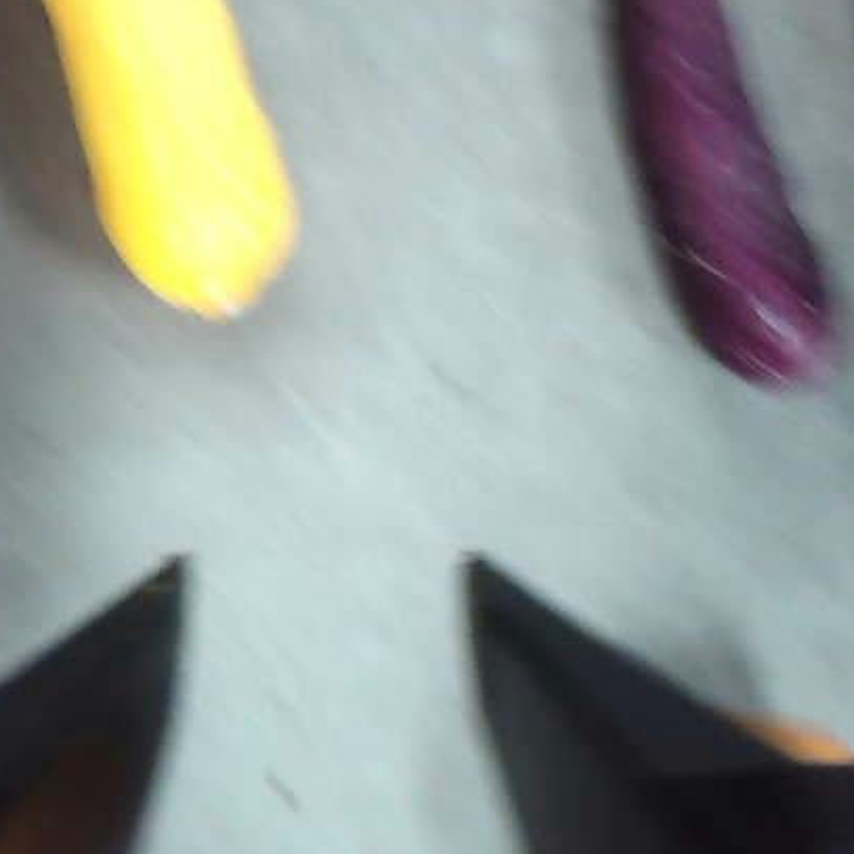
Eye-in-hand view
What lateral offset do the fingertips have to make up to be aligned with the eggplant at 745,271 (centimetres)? Approximately 12.7 centimetres right.
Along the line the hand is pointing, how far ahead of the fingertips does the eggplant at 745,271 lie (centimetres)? 16.9 centimetres forward.
